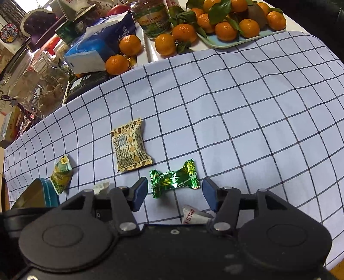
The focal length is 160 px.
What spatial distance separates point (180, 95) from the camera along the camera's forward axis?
22.7cm

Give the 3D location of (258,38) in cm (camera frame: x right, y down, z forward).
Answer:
(14.8, -18.5, 21.7)

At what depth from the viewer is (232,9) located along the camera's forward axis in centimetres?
19.1

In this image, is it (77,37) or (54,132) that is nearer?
(54,132)

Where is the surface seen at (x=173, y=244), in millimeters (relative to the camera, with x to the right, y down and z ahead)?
(-1, 36, 48)

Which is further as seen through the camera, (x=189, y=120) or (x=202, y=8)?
(x=202, y=8)

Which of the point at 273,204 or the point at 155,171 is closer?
the point at 273,204

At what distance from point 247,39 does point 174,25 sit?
0.440 ft

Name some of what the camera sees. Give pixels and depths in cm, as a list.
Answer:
- green foil candy (174, 180): 17.4 cm
- tissue pack (101, 40): 23.0 cm
- tray (236, 40): 23.3 cm

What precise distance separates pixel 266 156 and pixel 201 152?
0.254 ft

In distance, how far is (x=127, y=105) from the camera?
0.247 meters

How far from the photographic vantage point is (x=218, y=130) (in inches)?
7.54

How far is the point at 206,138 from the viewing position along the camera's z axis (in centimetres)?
19.3

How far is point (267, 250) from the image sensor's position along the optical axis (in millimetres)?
38

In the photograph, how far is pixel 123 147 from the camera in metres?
0.201

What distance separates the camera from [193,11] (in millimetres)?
224

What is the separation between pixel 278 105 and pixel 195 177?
0.472 feet

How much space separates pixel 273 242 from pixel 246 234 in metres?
0.011
